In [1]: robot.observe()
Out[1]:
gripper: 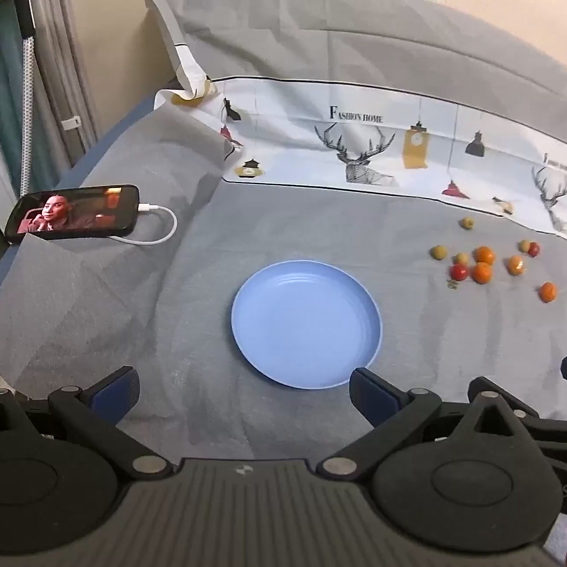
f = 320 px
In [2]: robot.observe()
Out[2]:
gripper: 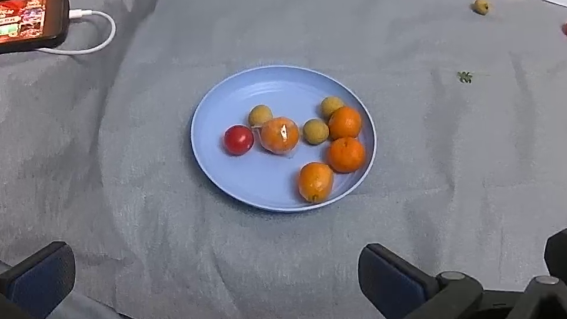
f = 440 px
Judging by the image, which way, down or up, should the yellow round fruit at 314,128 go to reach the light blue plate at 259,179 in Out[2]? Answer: Down
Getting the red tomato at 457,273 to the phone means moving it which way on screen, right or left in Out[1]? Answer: Left
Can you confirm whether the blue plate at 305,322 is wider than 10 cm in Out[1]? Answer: Yes
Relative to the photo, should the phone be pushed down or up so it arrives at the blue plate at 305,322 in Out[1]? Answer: Down
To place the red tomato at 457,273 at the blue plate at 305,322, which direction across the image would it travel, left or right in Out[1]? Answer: Left
